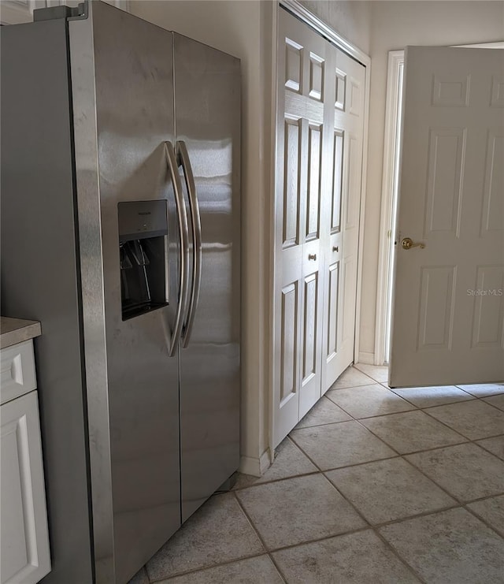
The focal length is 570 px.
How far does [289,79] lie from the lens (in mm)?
2578

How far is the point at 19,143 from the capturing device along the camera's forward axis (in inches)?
64.0

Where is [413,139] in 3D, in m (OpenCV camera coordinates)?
(0.99, -0.94, 3.50)

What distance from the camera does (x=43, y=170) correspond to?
1.60m

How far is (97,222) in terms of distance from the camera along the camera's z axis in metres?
1.55

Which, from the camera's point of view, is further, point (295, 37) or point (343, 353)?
point (343, 353)

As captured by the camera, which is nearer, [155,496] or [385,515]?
[155,496]

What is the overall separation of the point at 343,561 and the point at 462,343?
2099 millimetres

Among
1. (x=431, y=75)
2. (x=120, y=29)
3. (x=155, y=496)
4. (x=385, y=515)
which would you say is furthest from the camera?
(x=431, y=75)

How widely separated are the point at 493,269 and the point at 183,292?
2.52 meters

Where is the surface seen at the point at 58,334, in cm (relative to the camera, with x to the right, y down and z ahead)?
(-57, 13, 168)

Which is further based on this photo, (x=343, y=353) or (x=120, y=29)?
(x=343, y=353)

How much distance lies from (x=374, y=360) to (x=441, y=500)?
1.77 meters

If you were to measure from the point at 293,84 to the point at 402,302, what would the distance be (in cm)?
165

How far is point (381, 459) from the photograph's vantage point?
9.21ft

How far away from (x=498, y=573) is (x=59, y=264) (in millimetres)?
1821

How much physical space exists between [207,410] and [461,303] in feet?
7.13

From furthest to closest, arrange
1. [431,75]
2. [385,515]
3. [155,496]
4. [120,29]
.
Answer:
[431,75], [385,515], [155,496], [120,29]

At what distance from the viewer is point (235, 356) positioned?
7.89 feet

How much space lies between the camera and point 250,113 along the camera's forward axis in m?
2.35

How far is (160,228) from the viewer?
1.79 m

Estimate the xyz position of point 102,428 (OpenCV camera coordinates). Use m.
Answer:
(-0.44, 0.40, 1.68)

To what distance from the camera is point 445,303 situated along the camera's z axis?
12.1 feet
